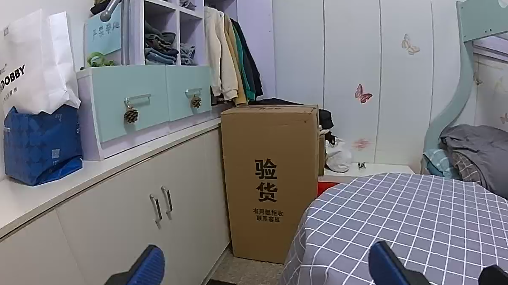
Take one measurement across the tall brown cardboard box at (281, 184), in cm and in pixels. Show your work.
True size: about 44.7 cm
Edge pixels: (226, 185), (317, 184)
Apparent size = sqrt((317 - 226)^2 + (185 - 184)^2) = 91 px
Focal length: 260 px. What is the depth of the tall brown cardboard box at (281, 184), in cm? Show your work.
Distance = focal length * true size / apparent size = 260 * 44.7 / 91 = 127.7 cm
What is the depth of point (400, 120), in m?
1.62
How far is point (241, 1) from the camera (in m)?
1.52
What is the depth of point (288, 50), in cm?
164.9
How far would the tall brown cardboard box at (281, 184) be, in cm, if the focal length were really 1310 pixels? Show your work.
Distance = focal length * true size / apparent size = 1310 * 44.7 / 91 = 643.5 cm
